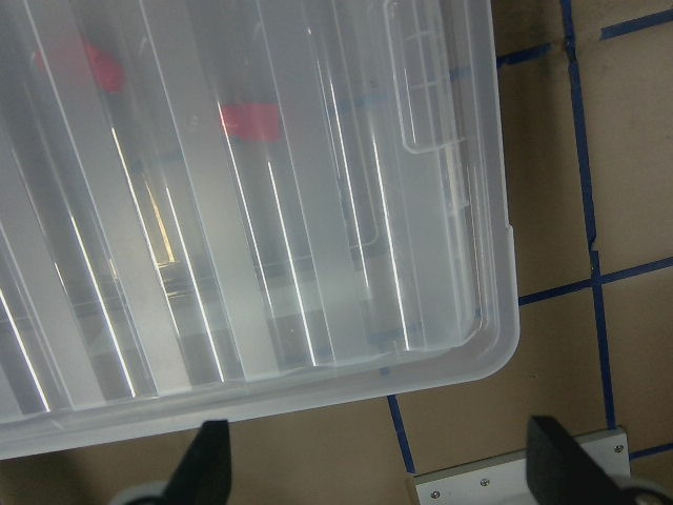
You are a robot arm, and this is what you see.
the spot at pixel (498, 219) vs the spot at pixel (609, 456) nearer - The spot at pixel (498, 219)
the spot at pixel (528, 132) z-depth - 46 cm
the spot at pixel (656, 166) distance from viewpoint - 48 cm
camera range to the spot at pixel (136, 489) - 56 cm
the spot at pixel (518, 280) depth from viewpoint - 51 cm
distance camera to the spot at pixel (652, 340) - 53 cm
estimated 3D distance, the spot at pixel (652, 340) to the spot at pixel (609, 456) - 15 cm
